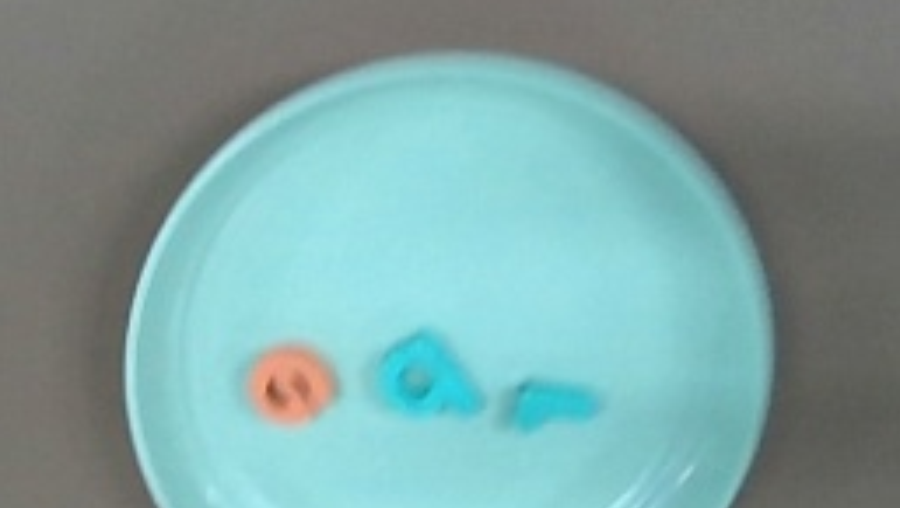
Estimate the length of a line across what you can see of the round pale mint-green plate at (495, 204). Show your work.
Actual size ~ 19.9 cm
Edge pixels: (127, 362), (772, 362)
Size in pixels = 772 - 127 = 645 px
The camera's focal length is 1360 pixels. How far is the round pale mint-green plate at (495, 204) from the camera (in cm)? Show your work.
Depth = focal length * actual size / size in pixels = 1360 * 19.9 / 645 = 42.0 cm
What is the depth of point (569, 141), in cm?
41.4
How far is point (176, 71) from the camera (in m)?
0.411
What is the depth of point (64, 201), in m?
0.421
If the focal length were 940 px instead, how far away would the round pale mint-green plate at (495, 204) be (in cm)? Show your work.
Depth = focal length * actual size / size in pixels = 940 * 19.9 / 645 = 29.0 cm
